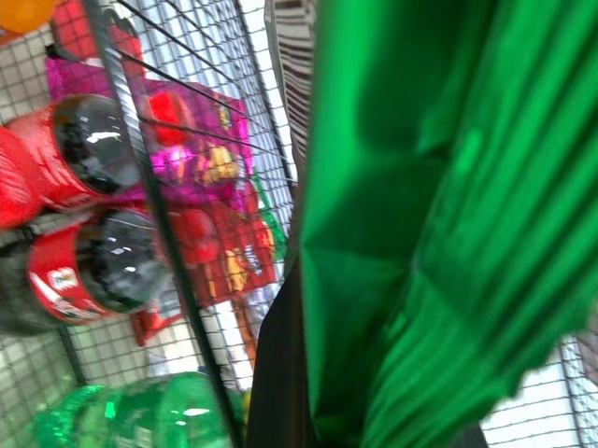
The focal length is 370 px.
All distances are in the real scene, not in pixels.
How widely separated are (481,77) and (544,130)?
11 millimetres

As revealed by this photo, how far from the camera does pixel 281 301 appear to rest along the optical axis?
0.237ft

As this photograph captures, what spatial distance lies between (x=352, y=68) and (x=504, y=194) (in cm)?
2.9

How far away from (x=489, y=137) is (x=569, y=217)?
0.049 ft

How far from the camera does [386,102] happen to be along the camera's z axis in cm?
5.8

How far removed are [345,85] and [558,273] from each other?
4.2 centimetres

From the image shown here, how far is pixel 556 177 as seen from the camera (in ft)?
0.159

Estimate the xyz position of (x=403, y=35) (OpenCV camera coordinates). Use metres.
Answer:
(0.016, -0.027, 0.053)

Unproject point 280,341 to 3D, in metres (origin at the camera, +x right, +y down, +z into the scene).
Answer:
(-0.003, 0.022, 0.068)

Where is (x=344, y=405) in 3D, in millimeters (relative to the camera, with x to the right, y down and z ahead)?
(8, 31, 62)

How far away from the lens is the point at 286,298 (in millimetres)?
72

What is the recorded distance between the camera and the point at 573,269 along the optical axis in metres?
0.049

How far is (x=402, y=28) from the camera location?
5.3cm

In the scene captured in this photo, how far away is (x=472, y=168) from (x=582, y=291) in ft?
0.073

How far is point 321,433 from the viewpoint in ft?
0.197

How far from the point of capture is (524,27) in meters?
0.045

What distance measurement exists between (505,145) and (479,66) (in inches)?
0.45

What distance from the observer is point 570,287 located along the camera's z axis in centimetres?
5.0
